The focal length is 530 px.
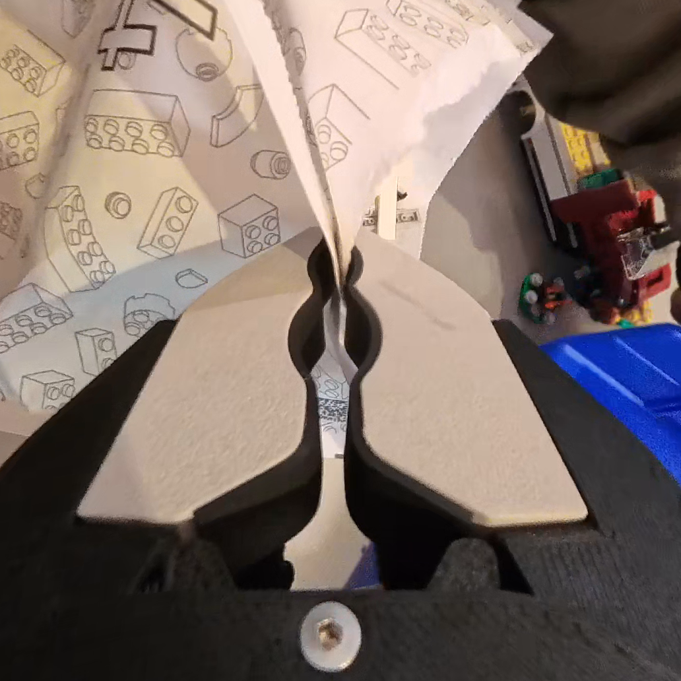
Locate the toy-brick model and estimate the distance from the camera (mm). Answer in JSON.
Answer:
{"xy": [599, 225], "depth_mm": 296}

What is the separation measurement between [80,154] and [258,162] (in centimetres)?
4.8

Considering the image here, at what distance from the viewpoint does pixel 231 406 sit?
0.081 meters

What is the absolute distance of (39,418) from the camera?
7.72 inches

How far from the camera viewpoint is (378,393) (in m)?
0.083

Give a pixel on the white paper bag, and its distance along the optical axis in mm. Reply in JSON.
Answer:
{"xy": [92, 156], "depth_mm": 131}

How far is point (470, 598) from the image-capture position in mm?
57

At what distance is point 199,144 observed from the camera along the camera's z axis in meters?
0.126

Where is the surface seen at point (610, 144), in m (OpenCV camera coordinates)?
(0.101, -0.074, 0.190)

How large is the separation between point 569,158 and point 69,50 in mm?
255

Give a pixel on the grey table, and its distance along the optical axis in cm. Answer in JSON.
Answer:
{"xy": [476, 183], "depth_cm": 29.9}

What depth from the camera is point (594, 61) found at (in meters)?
0.167

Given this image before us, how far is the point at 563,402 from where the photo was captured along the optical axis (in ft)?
0.267

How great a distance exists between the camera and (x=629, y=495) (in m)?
0.070

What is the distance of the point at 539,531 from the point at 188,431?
47mm

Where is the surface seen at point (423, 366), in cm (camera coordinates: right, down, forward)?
(1.3, 0.4, 8.7)
